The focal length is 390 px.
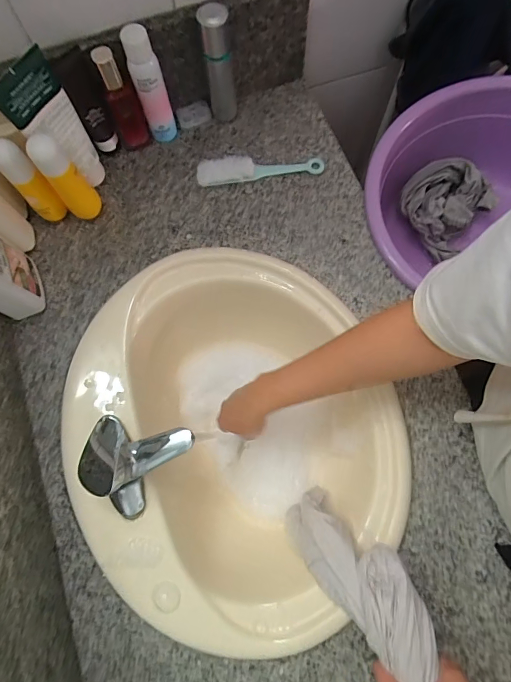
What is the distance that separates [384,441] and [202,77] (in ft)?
2.004

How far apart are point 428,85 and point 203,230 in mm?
509

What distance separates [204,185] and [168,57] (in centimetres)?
18.5

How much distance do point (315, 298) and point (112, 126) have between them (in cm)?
43.3

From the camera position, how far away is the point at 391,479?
49.8 centimetres

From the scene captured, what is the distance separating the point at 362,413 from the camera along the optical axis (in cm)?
56.1

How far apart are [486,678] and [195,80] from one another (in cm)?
90.3

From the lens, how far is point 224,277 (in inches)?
23.60

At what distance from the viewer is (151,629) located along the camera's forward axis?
48.3cm

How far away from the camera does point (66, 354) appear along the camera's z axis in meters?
0.576

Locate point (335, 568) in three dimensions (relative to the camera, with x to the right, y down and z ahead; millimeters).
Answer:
(94, 268, 460)

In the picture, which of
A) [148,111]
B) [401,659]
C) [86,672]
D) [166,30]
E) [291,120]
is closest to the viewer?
[401,659]

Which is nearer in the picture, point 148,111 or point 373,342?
point 373,342

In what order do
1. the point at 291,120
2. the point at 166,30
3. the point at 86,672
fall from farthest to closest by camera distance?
the point at 291,120, the point at 166,30, the point at 86,672

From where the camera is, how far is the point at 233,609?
478mm

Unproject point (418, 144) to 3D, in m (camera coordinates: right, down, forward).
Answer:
(0.297, -0.357, 0.696)

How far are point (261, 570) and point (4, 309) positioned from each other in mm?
506

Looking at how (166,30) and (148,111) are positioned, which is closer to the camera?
(166,30)

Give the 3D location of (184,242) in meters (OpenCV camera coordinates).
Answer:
(-0.113, -0.157, 0.613)

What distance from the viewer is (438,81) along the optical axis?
0.701 metres

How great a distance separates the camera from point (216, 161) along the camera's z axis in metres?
0.634

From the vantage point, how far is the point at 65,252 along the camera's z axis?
0.618 meters

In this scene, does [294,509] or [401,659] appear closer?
[401,659]
